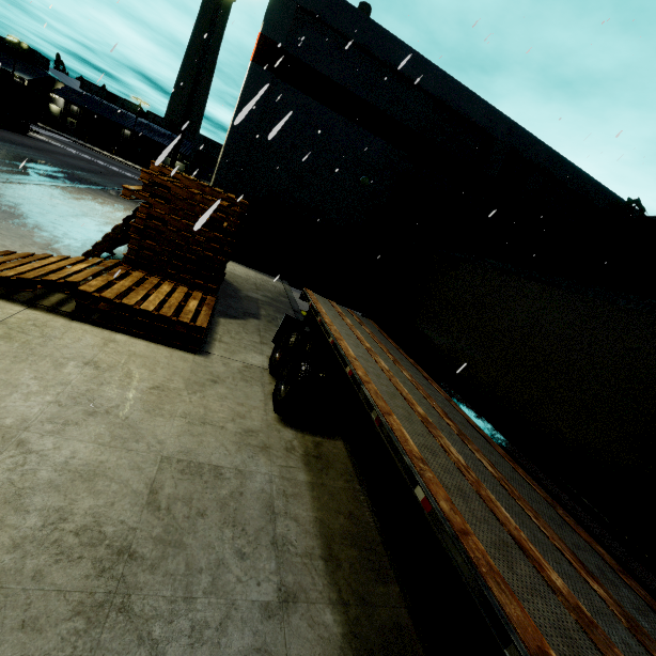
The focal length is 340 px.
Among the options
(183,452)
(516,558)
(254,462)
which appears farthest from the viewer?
(254,462)

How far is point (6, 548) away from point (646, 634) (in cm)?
435

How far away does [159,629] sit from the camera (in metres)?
2.32

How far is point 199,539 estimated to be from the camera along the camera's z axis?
3015 mm

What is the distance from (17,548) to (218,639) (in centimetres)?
155

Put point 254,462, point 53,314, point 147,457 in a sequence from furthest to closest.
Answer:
point 53,314 → point 254,462 → point 147,457

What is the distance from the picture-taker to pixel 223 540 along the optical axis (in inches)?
122

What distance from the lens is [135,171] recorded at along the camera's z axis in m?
48.4

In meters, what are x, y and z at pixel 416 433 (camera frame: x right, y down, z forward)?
(0.89, 1.06, 3.41)

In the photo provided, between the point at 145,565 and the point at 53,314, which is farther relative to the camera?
the point at 53,314

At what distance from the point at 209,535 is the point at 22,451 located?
184 cm

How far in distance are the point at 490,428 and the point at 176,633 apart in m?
9.32

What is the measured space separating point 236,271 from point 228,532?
1162cm

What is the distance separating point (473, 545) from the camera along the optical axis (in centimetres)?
215

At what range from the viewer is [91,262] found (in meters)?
6.52

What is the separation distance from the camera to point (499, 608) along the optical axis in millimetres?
1780

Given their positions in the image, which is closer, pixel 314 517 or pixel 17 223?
pixel 314 517

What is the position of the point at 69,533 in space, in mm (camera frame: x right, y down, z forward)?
(-1974, 1580, 2641)

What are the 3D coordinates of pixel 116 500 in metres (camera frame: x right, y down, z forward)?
(-1.86, 1.53, 3.03)

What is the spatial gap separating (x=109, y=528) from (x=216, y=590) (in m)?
1.00

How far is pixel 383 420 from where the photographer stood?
328 centimetres

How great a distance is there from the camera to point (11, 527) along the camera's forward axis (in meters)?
2.53

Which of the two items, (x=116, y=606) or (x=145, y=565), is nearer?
(x=116, y=606)
